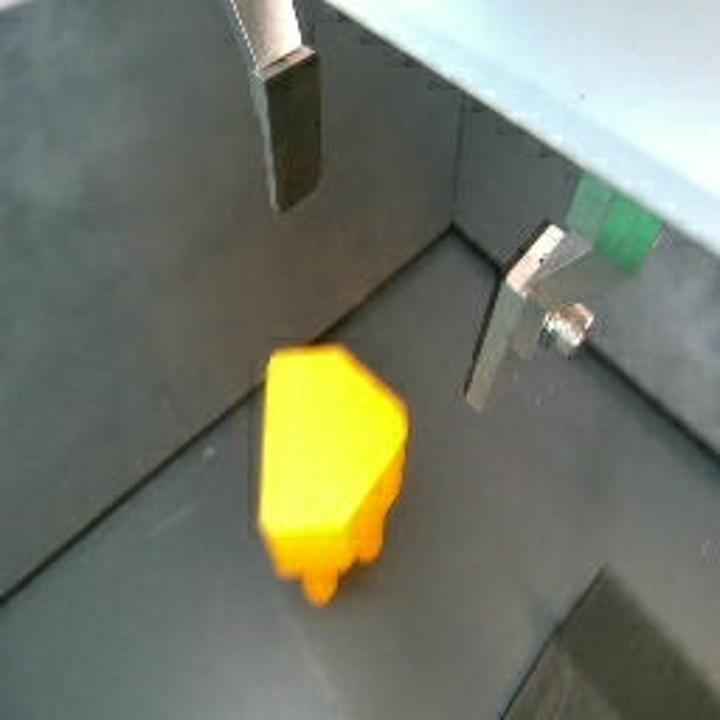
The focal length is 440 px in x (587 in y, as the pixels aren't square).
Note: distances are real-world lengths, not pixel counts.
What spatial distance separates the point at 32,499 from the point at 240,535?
11.8 cm

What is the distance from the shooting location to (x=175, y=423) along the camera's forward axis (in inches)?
11.12

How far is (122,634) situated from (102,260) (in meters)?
0.161

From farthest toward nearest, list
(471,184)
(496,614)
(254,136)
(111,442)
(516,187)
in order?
(471,184) > (516,187) > (254,136) > (111,442) > (496,614)

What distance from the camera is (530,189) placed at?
33.8cm

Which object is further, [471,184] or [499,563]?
[471,184]

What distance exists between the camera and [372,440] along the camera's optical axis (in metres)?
0.182

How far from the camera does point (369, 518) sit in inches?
7.25

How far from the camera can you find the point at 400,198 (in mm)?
354

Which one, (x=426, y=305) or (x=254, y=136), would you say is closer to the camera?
(x=254, y=136)

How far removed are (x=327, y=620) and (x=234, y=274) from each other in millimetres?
173

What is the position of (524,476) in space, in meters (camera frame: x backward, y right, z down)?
(-0.281, 0.111, 0.055)

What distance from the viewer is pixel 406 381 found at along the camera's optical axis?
317mm

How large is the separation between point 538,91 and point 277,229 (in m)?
0.254

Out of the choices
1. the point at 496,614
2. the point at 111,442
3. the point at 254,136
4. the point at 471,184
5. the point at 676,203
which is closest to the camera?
the point at 676,203

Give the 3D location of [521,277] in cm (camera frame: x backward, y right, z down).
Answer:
(-10.8, 4.2, -1.6)

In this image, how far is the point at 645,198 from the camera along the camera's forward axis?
2.57 inches

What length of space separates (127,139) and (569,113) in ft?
0.872

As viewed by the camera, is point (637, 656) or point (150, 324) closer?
point (637, 656)

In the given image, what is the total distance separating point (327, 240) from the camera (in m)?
0.326

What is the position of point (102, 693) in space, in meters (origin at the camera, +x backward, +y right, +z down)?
(-0.229, -0.130, 0.130)

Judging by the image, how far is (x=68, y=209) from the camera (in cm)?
25.0

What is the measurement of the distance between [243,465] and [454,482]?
13.7 cm
